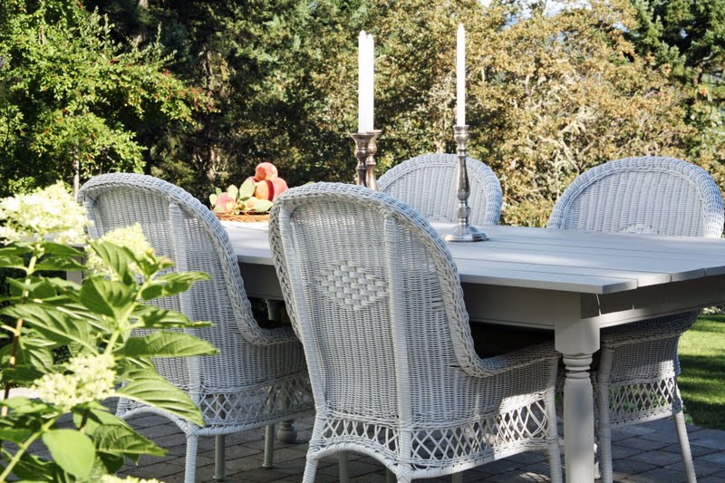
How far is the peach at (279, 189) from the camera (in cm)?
690.5
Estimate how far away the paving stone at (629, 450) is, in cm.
692.0
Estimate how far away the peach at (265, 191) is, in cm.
690.5
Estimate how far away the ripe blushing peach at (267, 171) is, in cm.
692.0
